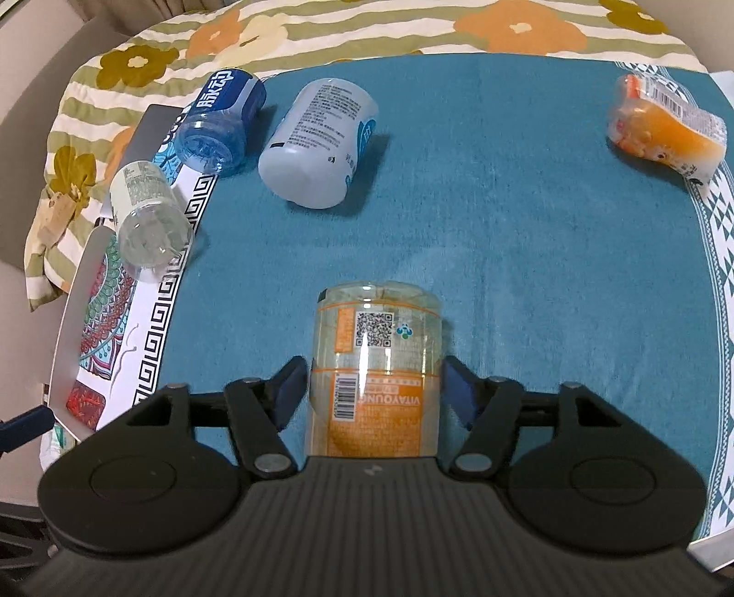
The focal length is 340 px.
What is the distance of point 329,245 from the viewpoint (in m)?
0.218

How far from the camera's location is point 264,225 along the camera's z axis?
0.238 metres

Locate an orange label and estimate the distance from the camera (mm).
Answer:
(382, 429), 108 mm

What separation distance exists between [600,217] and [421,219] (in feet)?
0.383

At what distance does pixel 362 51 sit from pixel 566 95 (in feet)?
1.722

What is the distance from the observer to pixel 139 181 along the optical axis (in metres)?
0.224

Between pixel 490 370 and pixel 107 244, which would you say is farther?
pixel 107 244

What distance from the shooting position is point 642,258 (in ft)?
0.529

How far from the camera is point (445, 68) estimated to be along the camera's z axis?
258 millimetres

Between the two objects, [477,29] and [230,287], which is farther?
[477,29]

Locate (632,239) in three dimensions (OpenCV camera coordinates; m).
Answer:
(0.163, -0.029, 0.167)

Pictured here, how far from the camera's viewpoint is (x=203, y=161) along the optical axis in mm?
261

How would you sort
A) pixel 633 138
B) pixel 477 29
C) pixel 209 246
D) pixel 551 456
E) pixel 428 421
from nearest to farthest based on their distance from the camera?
pixel 551 456, pixel 428 421, pixel 633 138, pixel 209 246, pixel 477 29

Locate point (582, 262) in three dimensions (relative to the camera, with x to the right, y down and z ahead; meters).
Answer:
(0.123, -0.013, 0.172)

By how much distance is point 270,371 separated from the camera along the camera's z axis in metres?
0.198

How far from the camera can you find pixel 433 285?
7.52 inches

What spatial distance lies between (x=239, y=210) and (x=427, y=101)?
0.174m

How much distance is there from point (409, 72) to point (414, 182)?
0.132 meters
